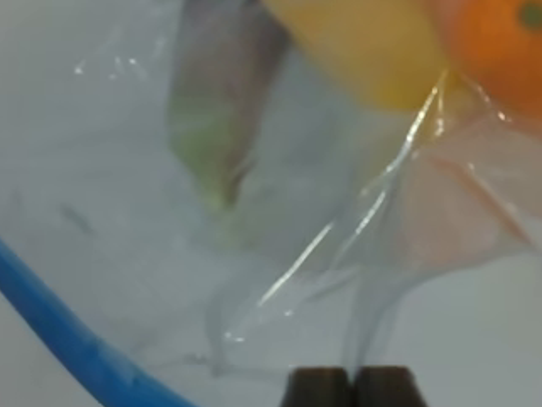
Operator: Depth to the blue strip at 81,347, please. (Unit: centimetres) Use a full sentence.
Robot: The blue strip at 81,347 sits 43.6 centimetres from the camera.
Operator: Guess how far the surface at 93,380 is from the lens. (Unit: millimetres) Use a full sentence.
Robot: Seen from the camera, the surface at 93,380 lies at a depth of 428 millimetres.
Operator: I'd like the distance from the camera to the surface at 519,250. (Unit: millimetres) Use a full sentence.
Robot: Looking through the camera, the surface at 519,250 is about 300 millimetres away.
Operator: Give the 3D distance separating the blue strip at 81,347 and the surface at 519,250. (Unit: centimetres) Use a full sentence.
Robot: The direct distance between the blue strip at 81,347 and the surface at 519,250 works out to 20.9 centimetres.
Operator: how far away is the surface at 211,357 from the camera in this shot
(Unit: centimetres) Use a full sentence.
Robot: The surface at 211,357 has a depth from the camera of 38.2 centimetres.
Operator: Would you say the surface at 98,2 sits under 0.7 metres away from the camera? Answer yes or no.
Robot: Yes
